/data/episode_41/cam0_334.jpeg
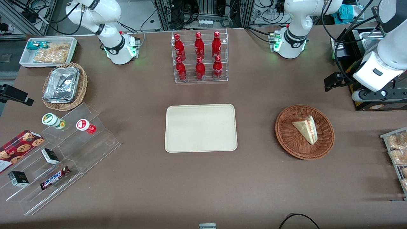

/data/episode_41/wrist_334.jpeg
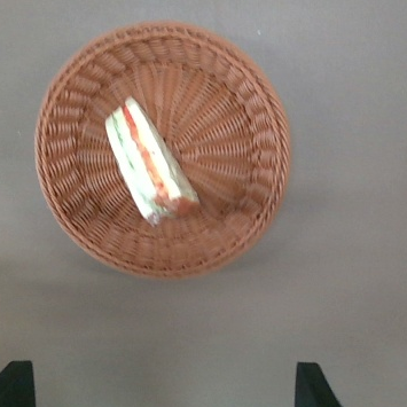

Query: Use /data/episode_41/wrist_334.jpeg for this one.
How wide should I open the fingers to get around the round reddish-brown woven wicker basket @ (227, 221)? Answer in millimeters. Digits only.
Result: 289
